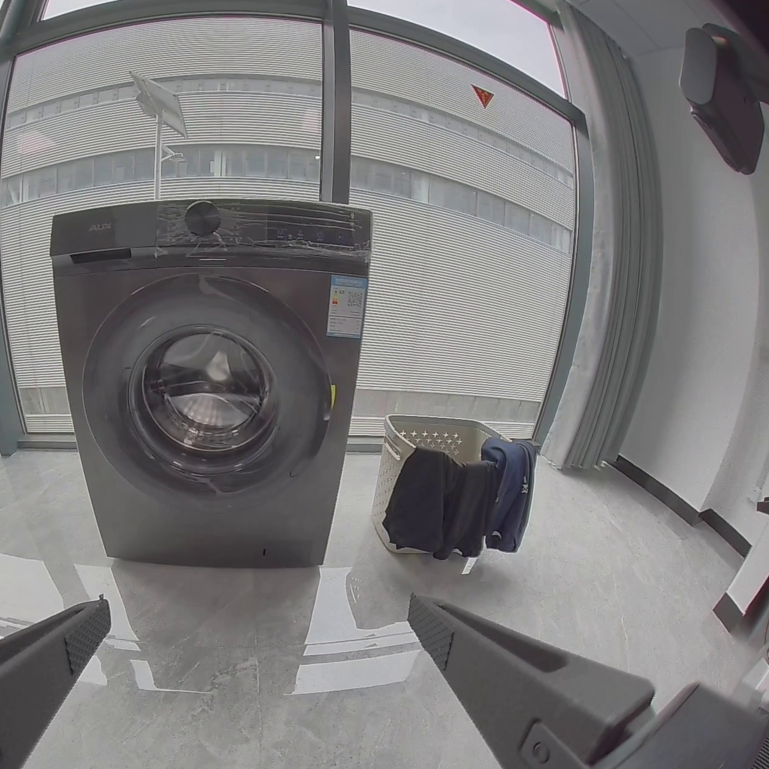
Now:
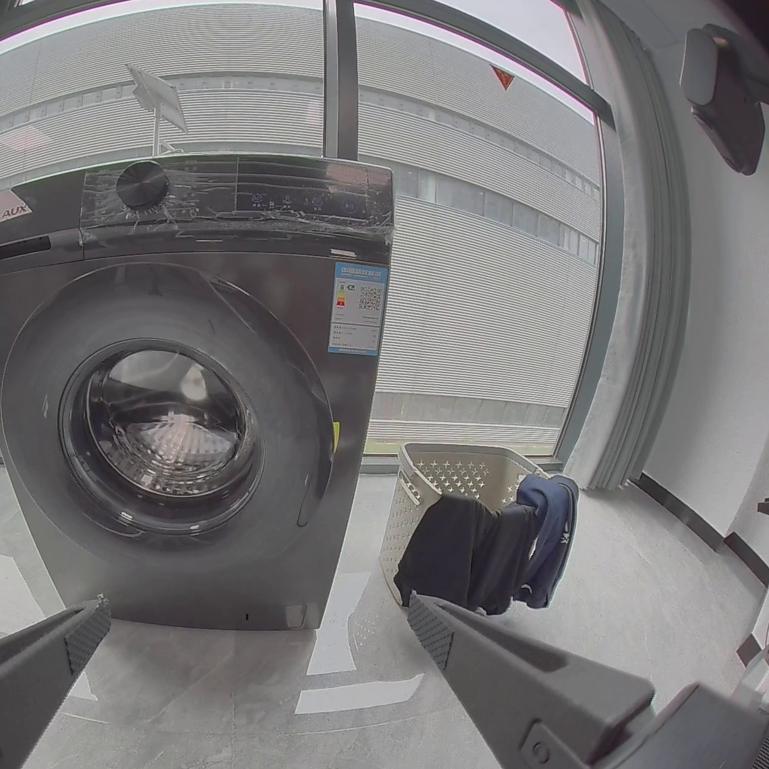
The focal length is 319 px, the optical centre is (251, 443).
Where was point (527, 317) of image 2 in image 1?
[502, 313]
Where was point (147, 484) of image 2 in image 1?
[188, 442]
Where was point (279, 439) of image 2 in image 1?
[293, 397]
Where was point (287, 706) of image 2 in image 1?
[300, 623]
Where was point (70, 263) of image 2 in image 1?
[145, 269]
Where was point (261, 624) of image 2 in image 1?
[274, 561]
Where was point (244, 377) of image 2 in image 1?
[270, 353]
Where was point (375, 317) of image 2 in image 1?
[358, 311]
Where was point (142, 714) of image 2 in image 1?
[179, 635]
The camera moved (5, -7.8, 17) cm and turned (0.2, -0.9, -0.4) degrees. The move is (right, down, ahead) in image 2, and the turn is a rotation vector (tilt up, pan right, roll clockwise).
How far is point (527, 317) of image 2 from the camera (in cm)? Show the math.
Match in image 1: (502, 313)
Lens distortion: too large to triangulate
Depth ≈ 108.7 cm
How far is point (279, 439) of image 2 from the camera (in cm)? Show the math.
Match in image 1: (293, 397)
Lens distortion: small
Without the rotation = (293, 397) rotated by (-0.2, 0.9, 0.4) degrees = (298, 398)
Shift in y = 398 − 439 = -41 px
Pixels from centre = 398 − 443 = -45 px
Depth = (focal length × move down − pixels from centre × move ahead) ÷ shift = (319 × (-7.8) − (-45) × 17) ÷ (-41) = (-2488.2 − (-765)) ÷ (-41) = -1723.2 ÷ (-41) = 42.0 cm
